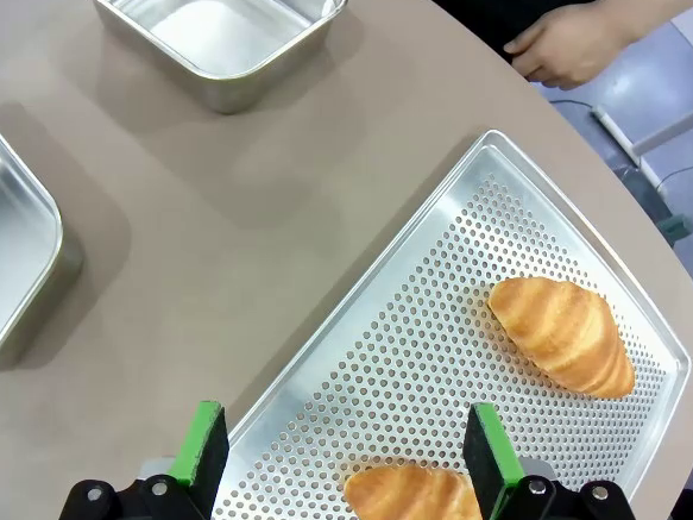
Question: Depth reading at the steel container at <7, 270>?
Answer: Roughly 22.6 cm.

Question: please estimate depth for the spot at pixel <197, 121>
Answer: I'd estimate 27.4 cm.

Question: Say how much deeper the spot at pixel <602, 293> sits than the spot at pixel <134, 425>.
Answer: It's 8.2 cm deeper.

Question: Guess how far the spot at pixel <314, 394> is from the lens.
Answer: That's 25.5 cm.

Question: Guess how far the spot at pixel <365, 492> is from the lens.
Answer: About 22.5 cm from the camera.

